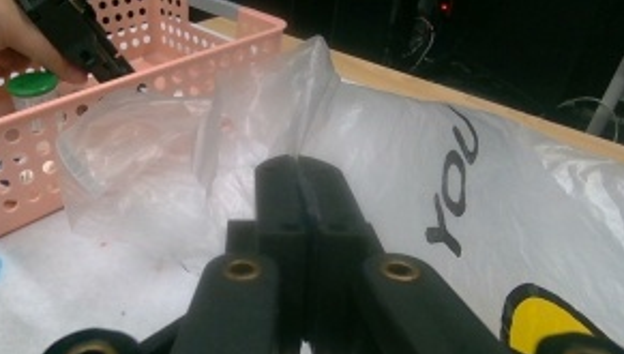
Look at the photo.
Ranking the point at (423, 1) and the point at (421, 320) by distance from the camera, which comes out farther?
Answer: Seen from the camera, of the point at (423, 1) and the point at (421, 320) the further one is the point at (423, 1).
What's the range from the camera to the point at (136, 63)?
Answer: The camera sees the point at (136, 63) at a depth of 0.50 m.
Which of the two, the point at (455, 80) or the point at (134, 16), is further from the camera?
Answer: Seen from the camera, of the point at (455, 80) and the point at (134, 16) the further one is the point at (455, 80).
